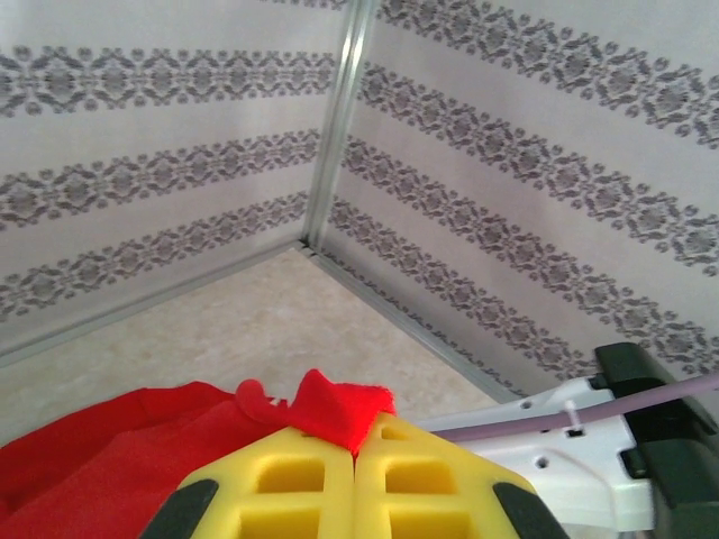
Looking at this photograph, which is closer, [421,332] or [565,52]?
[565,52]

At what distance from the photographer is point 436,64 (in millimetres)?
683

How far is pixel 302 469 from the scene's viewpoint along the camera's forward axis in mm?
72

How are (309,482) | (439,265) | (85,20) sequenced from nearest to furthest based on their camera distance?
(309,482) < (85,20) < (439,265)

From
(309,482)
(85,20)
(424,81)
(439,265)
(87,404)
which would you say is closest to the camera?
(309,482)

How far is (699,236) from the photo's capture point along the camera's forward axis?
1.776 ft

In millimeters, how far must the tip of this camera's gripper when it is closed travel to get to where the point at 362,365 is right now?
625

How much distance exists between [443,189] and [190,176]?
0.41m

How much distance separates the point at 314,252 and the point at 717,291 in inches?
26.83

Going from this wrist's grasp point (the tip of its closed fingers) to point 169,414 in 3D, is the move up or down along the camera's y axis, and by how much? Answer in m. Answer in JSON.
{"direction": "down", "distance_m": 0.145}

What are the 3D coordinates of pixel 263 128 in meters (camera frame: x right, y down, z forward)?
(-0.147, -0.240, 0.730)

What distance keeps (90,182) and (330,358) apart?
0.42 metres

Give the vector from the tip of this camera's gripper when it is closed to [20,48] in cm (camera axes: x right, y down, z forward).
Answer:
(-33.2, -25.9, 34.4)

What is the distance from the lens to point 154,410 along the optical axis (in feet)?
1.81

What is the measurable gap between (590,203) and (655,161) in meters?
0.09

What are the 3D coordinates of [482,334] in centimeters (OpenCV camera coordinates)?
(23.6, 11.0, 80.0)

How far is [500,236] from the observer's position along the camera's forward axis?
714 mm

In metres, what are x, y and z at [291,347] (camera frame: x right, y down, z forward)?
(-0.096, 0.118, 0.702)

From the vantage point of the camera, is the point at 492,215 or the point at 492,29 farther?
the point at 492,215

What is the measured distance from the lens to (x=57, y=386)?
558mm

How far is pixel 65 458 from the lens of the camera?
0.48 m

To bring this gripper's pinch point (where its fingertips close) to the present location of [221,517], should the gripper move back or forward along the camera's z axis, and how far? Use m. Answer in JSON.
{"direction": "back", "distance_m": 0.038}

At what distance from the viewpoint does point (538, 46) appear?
1.913 feet

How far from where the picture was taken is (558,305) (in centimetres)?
69.0

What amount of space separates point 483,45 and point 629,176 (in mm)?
271

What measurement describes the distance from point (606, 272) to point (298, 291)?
0.50 metres

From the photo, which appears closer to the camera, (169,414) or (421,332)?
(169,414)
